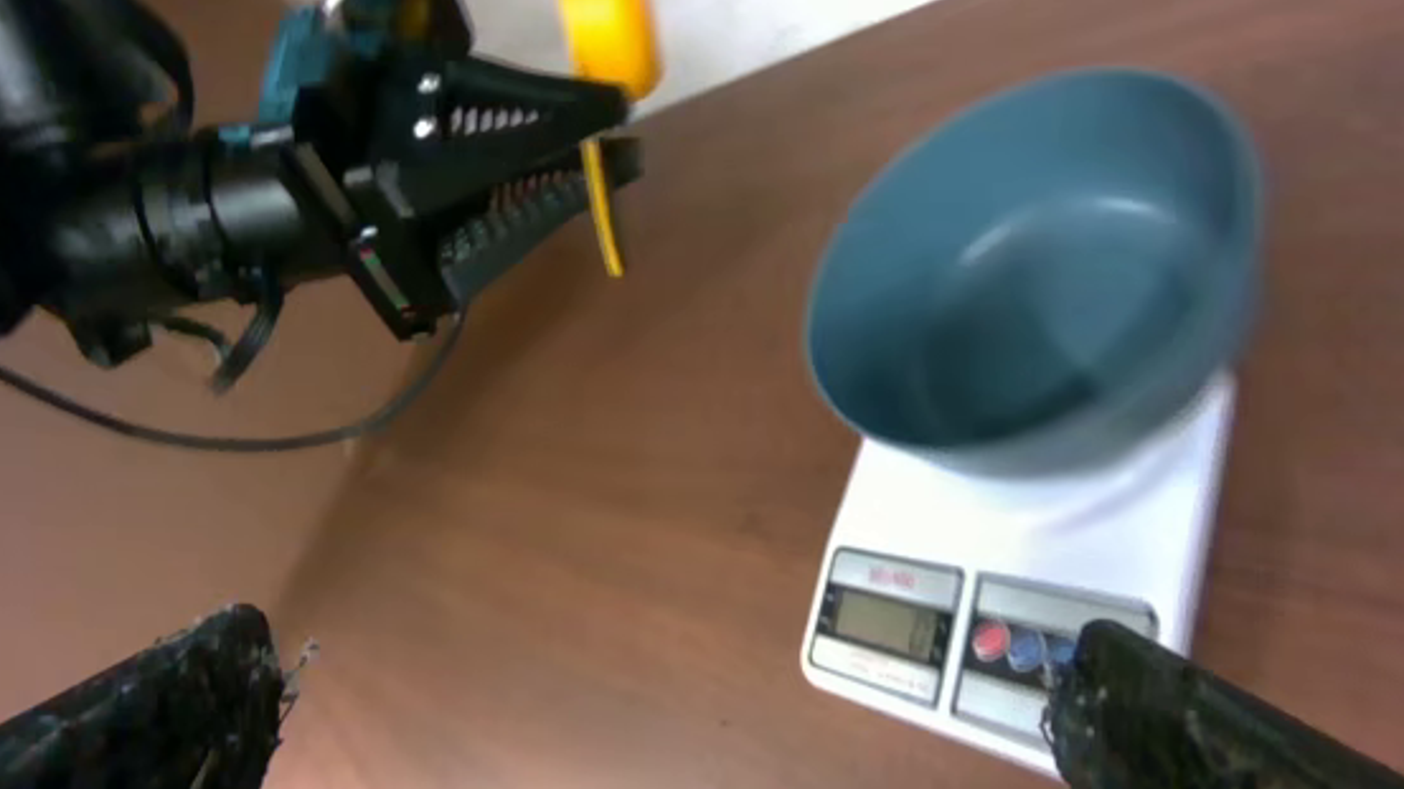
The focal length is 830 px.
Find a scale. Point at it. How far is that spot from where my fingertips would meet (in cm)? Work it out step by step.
Where the fingertips would meet: at (676, 657), depth ≈ 9.5 cm
Scale: at (976, 567), depth ≈ 32.8 cm
Forward = object depth - fingertip depth = 32.8 - 9.5 = 23.3 cm
Right of the fingertips ≈ 11.9 cm
Down from the fingertips ≈ 5.0 cm
Distance = √(forward² + right² + down²) = √(23.3² + 11.9² + 5.0²) = 26.6 cm
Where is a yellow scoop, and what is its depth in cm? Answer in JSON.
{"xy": [602, 1], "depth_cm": 25.4}
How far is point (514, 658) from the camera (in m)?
0.537
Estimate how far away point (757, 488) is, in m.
0.464
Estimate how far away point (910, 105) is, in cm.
54.4
